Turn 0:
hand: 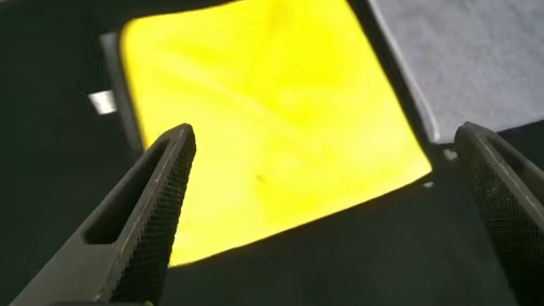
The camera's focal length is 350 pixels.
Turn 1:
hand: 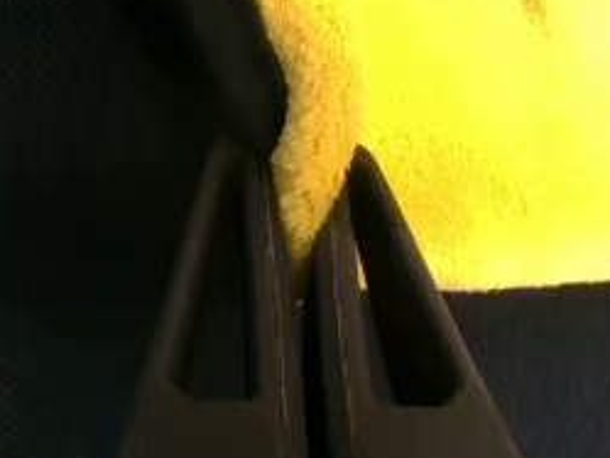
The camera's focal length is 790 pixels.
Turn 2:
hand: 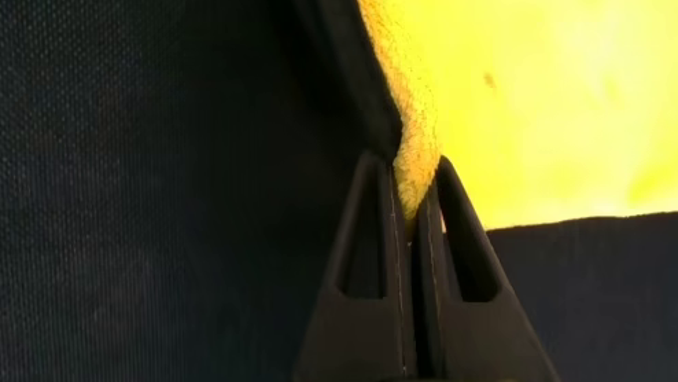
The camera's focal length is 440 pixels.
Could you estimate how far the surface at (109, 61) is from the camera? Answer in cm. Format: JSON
{"value_cm": 14.6}
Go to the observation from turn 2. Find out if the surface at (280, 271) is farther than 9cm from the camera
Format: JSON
{"value": true}
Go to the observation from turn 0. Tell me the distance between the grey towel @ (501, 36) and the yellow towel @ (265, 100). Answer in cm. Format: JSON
{"value_cm": 30.7}
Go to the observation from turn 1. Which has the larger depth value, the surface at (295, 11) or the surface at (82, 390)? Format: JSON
{"value": "surface at (82, 390)"}
